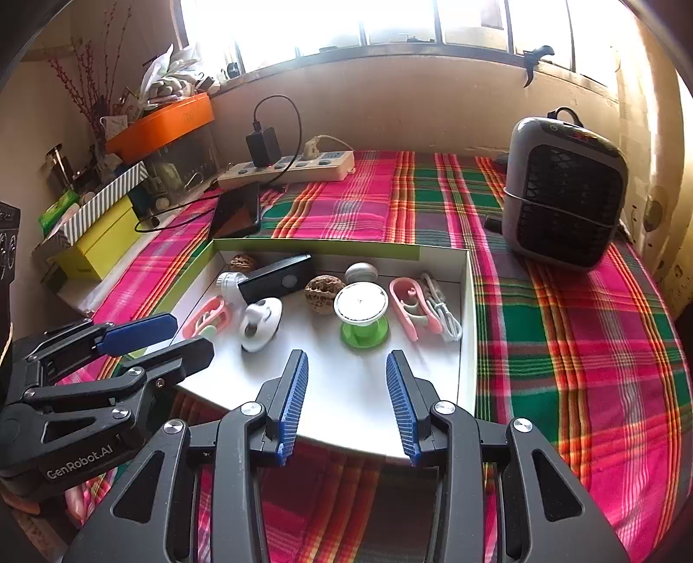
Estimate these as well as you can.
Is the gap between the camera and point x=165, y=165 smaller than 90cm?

yes

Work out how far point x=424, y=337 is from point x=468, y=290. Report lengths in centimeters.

4.4cm

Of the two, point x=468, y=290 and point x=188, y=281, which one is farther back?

point x=188, y=281

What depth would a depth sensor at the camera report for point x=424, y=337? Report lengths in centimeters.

17.8cm

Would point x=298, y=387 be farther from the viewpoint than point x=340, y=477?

no

